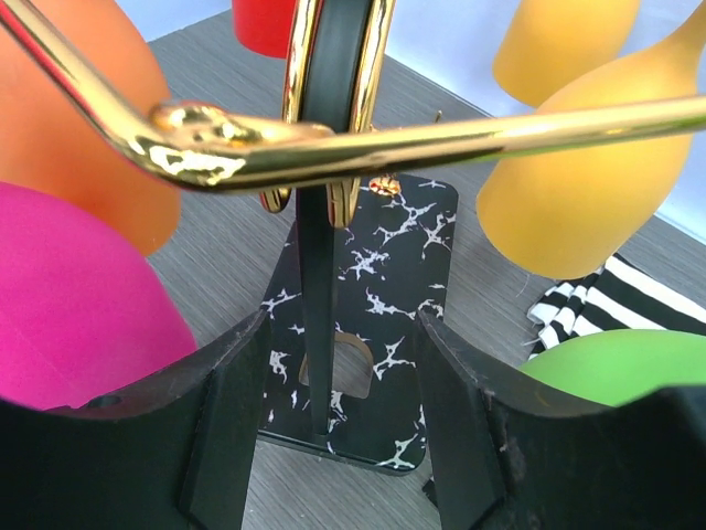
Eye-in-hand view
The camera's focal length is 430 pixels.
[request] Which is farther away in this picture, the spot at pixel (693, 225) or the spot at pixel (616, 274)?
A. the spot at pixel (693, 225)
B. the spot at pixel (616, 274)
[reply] A
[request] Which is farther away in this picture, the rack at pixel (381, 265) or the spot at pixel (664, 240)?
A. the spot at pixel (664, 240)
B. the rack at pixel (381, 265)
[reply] A
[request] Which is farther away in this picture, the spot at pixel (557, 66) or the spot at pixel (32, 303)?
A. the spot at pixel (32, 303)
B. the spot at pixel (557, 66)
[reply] B
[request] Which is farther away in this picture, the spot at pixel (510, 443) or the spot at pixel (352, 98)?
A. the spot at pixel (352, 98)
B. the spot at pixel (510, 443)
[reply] A
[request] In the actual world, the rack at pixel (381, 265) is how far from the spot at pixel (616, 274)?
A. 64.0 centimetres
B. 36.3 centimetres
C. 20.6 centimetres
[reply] C
